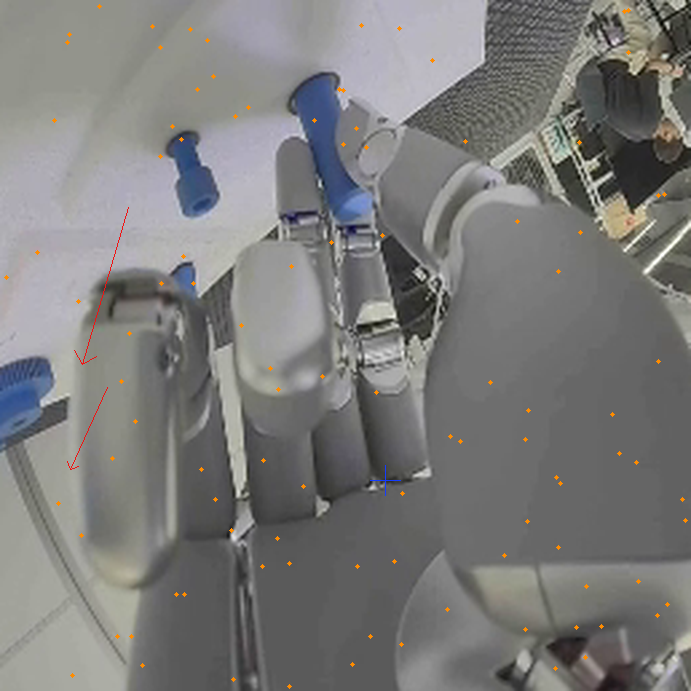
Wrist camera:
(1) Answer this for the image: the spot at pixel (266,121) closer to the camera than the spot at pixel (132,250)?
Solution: yes
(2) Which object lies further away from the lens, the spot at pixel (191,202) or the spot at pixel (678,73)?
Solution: the spot at pixel (678,73)
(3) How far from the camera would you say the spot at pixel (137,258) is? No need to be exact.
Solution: 16 centimeters
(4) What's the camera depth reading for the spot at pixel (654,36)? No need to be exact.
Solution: 102 centimeters
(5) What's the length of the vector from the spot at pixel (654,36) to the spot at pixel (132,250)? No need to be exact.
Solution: 209 centimeters
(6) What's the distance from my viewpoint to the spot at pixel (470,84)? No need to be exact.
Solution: 21 centimeters
